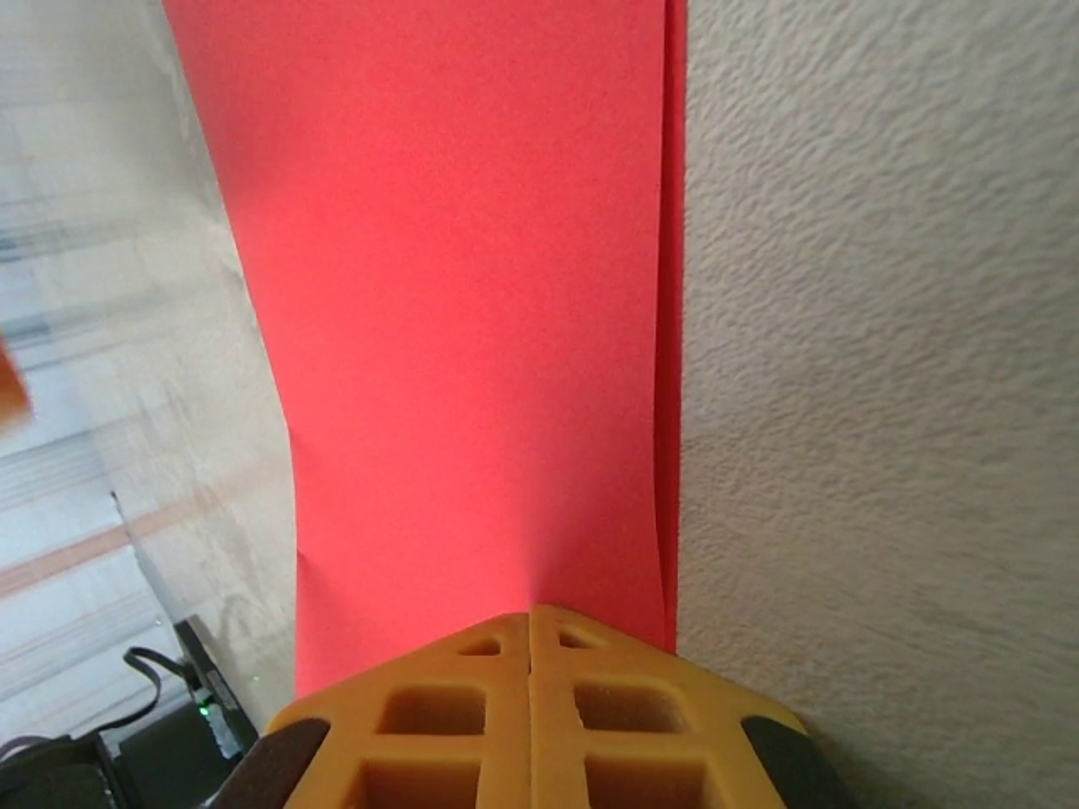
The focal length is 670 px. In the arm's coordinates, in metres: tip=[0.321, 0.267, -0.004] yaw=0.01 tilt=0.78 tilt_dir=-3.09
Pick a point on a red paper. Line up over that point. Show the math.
Red paper: at (440, 167)
Where the gripper would land: (541, 638)
Offset right in the picture ≈ -0.014 m
Offset up in the picture ≈ 0.062 m
Picture right, in the arm's axes = (cos(yaw), sin(yaw)) = (cos(0.01), sin(0.01)) = (1.000, 0.010)
Picture up, in the arm's axes = (-sin(yaw), cos(yaw)) = (-0.010, 1.000)
Move = offset right × picture right + offset up × picture up = -0.014 × (1.000, 0.010) + 0.062 × (-0.010, 1.000) = (-0.015, 0.062) m
Target = tip + move = (0.321, 0.267) + (-0.015, 0.062) = (0.306, 0.329) m
Length of the move = √((-0.015)² + 0.062²) = 0.064 m
Lined up before the move (within 0.02 m)? 0.064 ≥ 0.02, so no
